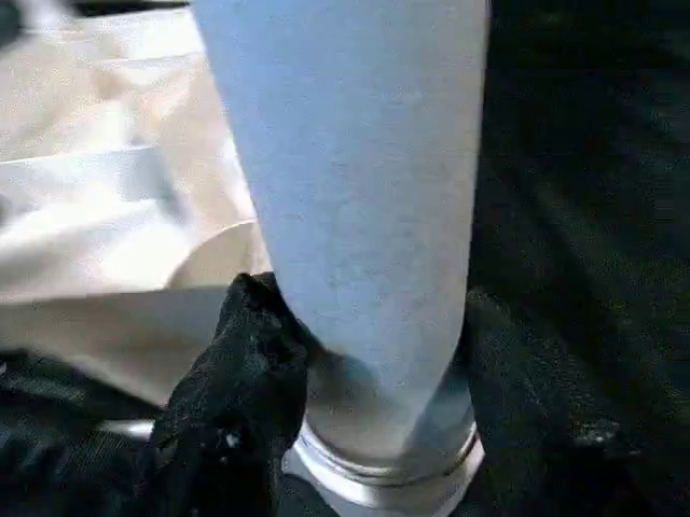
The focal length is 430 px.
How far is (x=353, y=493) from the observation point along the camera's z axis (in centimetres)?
11.2

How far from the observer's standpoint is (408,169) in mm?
63

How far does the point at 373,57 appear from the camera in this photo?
0.06 m

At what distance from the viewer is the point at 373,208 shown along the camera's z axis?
66 millimetres

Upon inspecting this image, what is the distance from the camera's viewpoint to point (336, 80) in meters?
0.06

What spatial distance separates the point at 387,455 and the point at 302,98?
8.5cm

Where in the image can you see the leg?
[356, 183]

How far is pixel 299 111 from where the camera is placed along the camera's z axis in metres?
0.06

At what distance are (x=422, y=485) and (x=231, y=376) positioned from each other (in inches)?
2.58

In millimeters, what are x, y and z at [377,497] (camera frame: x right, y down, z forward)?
(8, 61, 109)

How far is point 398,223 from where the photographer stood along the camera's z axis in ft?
0.22

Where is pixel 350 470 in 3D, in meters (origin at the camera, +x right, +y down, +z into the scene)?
(0.001, 0.054, 0.109)

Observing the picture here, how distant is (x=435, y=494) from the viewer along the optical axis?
11.1 cm
